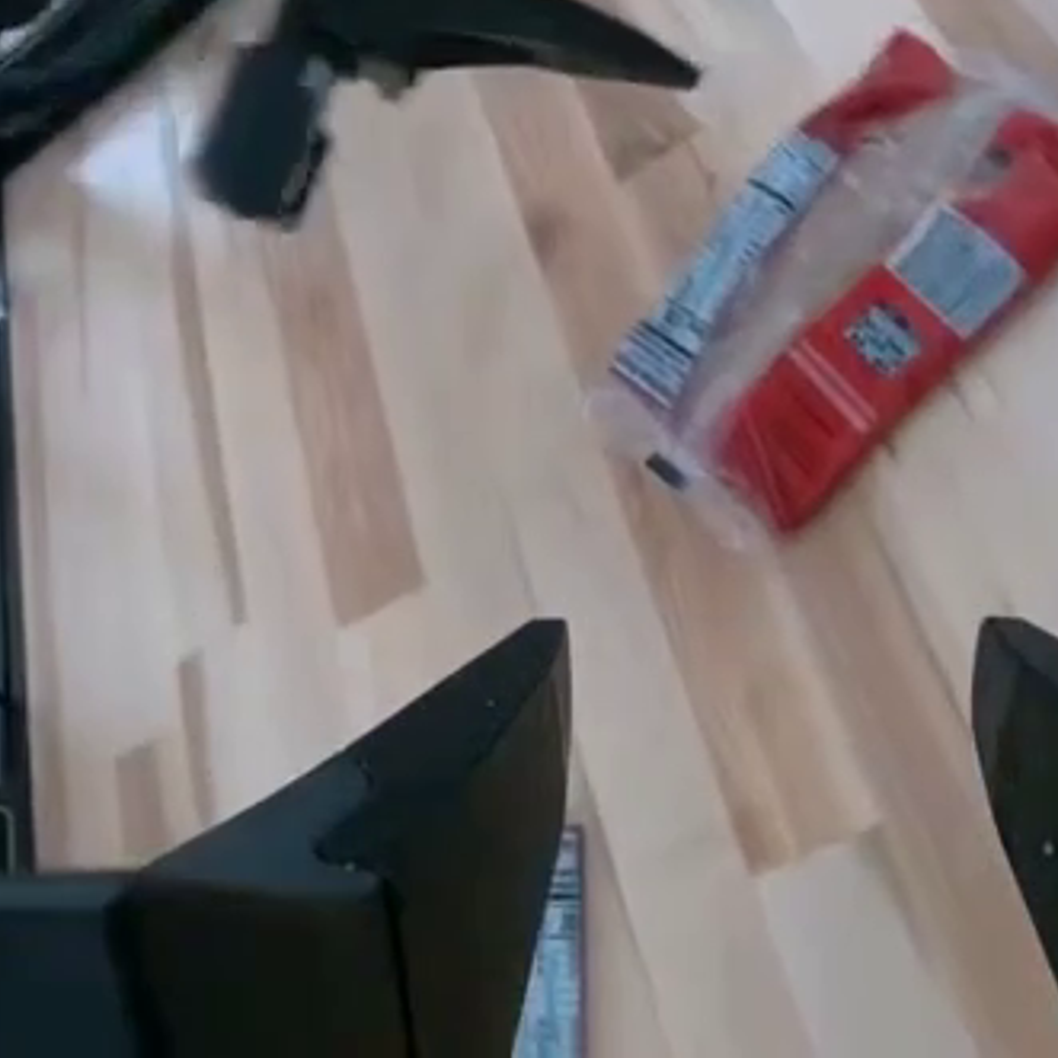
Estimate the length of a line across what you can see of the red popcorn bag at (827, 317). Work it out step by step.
Physical span ≈ 17.9 cm
Edges: (666, 481), (1041, 101)
Span in pixels = √((1041 - 666)² + (481 - 101)²) = 534 px
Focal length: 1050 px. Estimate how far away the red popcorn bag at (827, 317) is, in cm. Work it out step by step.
Distance from the camera = focal length × physical span / span in pixels = 1050 × 17.9 / 534 = 35.2 cm
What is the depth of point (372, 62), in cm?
24.9
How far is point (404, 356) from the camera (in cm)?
44.2
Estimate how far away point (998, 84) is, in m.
0.36
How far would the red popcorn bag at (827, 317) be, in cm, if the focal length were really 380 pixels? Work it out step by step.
Distance from the camera = focal length × physical span / span in pixels = 380 × 17.9 / 534 = 12.7 cm
